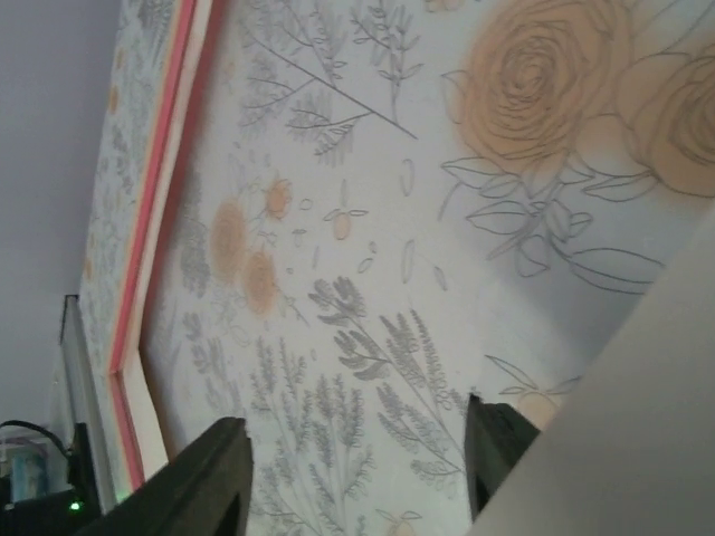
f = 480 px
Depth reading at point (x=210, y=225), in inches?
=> About 10.2 inches.
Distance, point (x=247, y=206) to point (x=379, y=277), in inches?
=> About 3.9 inches.
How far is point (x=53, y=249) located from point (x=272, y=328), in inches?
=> About 21.5 inches.
